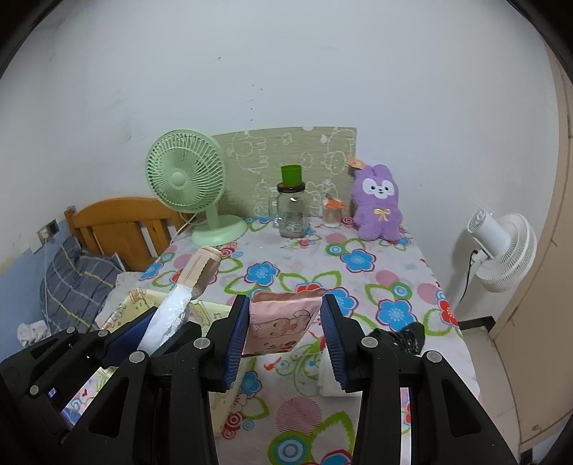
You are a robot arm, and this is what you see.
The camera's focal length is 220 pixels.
(1) What is the distance between the desk at (376,272) and the point at (412,378), measured point to point?
a: 41.2 cm
b: 18.8 cm
Solution: a
(2) Give me the direct distance from the point at (247,409) to the pink pouch at (281,331).
a: 20.0 cm
b: 9.4 cm
c: 42.4 cm
Solution: a
(3) closer to camera: the pink pouch at (281,331) or the desk at (376,272)?
a: the pink pouch
b: the desk
Solution: a
